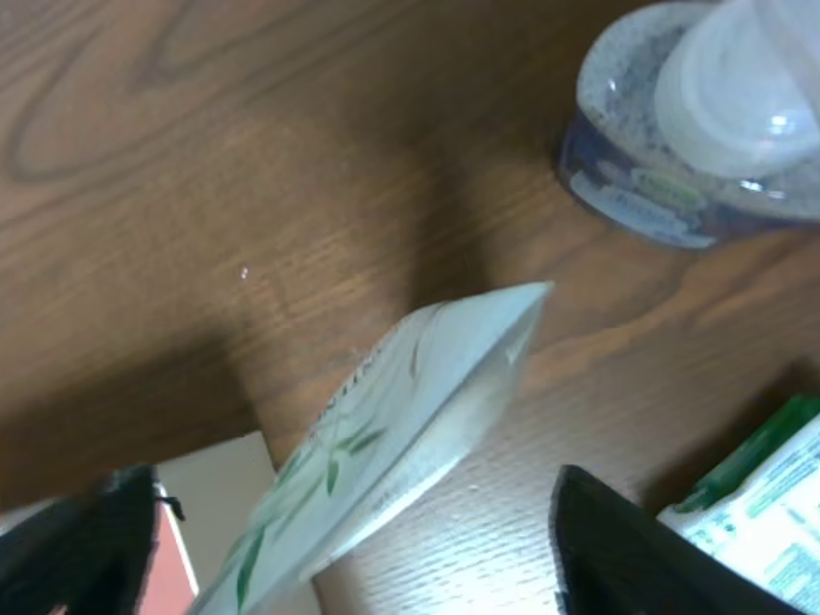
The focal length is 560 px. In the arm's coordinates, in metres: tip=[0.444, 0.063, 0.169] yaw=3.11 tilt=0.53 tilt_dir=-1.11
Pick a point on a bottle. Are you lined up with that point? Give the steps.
Bottle: pixel (732, 142)
Spot straight below the gripper: (450, 389)
Gap right in the image ≈ 0.078 m
Gap up in the image ≈ 0.074 m
Image right, in the arm's axes = (cos(yaw), sin(yaw)) = (cos(3.11), sin(3.11)) = (-1.000, 0.032)
Image up, in the arm's axes = (-sin(yaw), cos(yaw)) = (-0.032, -1.000)
Move = gap right * image right + gap up * image up = 0.078 * (-1.000, 0.032) + 0.074 * (-0.032, -1.000) = (-0.080, -0.072) m
New position = tip + move = (0.444, 0.063) + (-0.080, -0.072) = (0.364, -0.009) m
Distance to move = sqrt((-0.080)^2 + (-0.072)^2) = 0.108 m
Lined up (within 0.02 m)? 0.108 >= 0.02, so no
